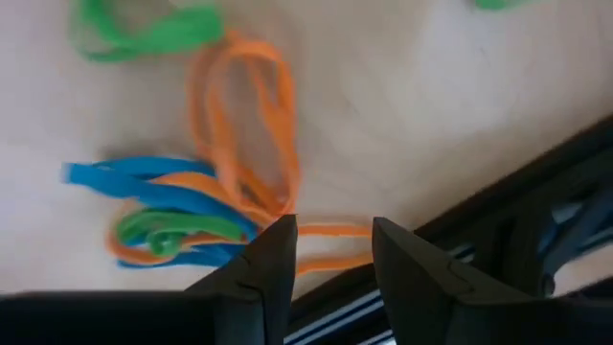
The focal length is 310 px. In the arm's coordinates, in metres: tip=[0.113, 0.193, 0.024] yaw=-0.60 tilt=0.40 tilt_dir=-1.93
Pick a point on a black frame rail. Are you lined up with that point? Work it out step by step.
Black frame rail: at (498, 207)
Where the gripper would land: (326, 174)
Offset right in the image ≈ 0.078 m
Offset up in the image ≈ -0.018 m
Image right, in the arm's axes = (cos(yaw), sin(yaw)) = (cos(-0.60), sin(-0.60)) = (0.825, -0.565)
Image up, in the arm's axes = (-sin(yaw), cos(yaw)) = (0.565, 0.825)
Move = offset right * image right + offset up * image up = 0.078 * (0.825, -0.565) + (-0.018) * (0.565, 0.825) = (0.054, -0.059) m
New position = tip + move = (0.113, 0.193) + (0.054, -0.059) = (0.167, 0.134) m
Length of the move = sqrt(0.054^2 + (-0.059)^2) = 0.080 m
Lined up (within 0.02 m)? 0.080 >= 0.02, so no
